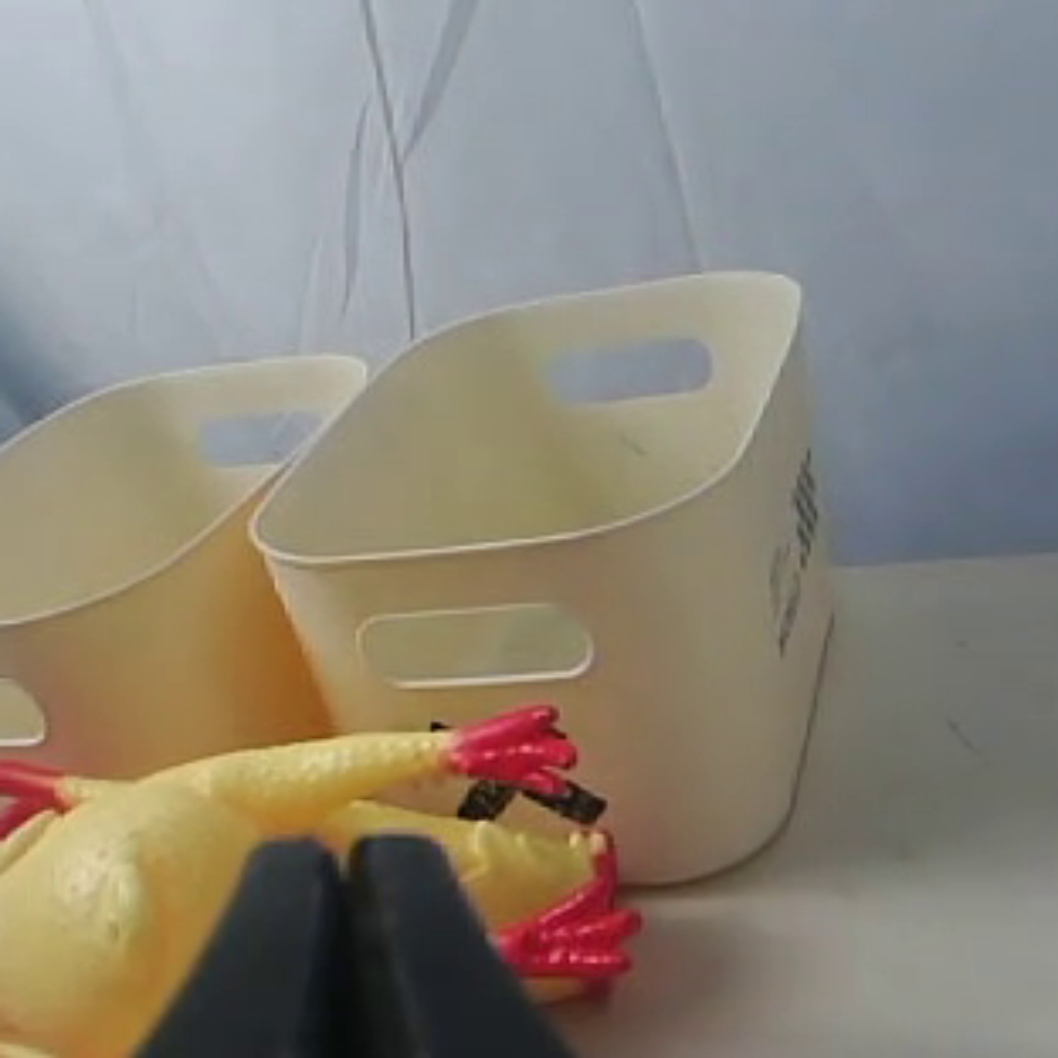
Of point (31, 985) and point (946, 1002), point (946, 1002) is lower.
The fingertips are 28 cm off the table.
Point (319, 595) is 13 cm above the table.
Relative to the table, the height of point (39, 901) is 11 cm.
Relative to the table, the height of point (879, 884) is 0 cm.
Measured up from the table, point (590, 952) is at 7 cm.
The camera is 35 cm above the table.
